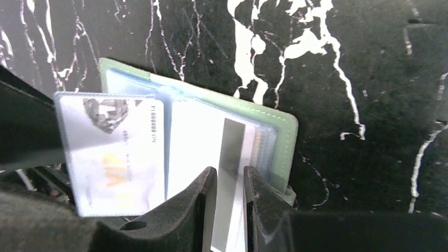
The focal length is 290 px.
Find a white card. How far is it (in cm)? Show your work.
Position in the image: (112, 131)
Edges: (67, 155), (164, 152)
Size in the image = sqrt((164 - 67)^2 + (155 - 152)^2) = 97 px
True size ≈ 5.6 cm
Distance = focal length * true size / size in the image = 290 * 5.6 / 97 = 16.7 cm
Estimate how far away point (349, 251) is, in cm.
3.1
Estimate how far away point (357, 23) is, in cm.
11.1
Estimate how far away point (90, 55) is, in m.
0.22
